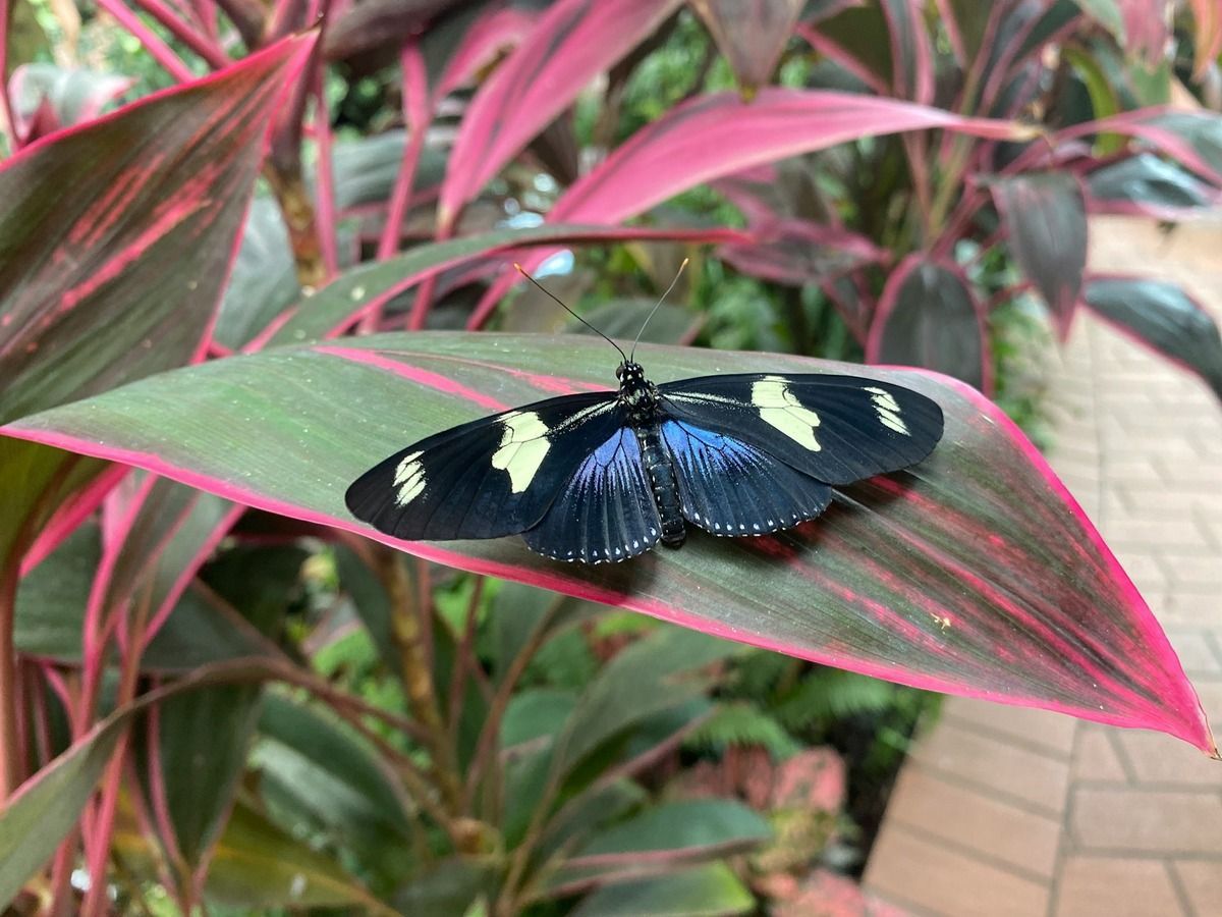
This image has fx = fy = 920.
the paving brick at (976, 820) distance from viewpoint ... 90.8 centimetres.
